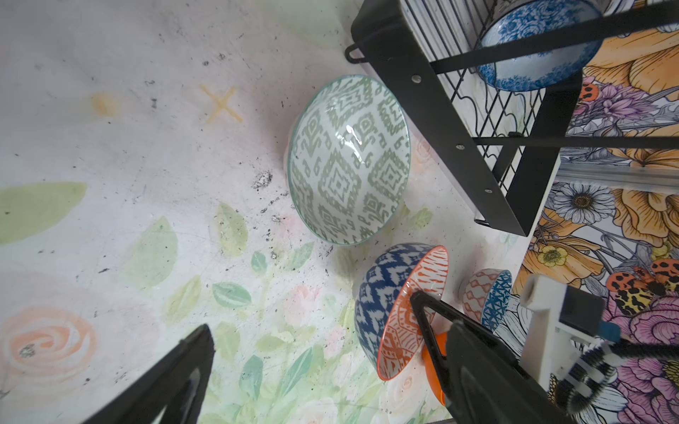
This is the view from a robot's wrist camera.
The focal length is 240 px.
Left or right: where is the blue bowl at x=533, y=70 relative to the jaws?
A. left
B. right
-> B.
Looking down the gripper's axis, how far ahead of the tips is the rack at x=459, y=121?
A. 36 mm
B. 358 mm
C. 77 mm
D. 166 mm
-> D.
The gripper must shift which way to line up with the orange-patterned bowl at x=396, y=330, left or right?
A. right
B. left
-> A.
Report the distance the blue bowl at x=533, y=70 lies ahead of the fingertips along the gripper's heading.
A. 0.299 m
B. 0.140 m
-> A.
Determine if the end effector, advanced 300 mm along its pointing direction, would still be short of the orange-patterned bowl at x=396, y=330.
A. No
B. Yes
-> A.
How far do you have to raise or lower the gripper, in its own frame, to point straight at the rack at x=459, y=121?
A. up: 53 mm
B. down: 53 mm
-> A.
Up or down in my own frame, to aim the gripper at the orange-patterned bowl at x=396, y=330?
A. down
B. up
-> A.
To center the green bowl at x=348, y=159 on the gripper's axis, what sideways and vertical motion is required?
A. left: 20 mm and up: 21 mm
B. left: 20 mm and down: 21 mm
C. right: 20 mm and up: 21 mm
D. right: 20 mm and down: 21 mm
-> C.
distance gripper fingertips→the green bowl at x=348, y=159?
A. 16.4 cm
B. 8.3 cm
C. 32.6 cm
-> A.
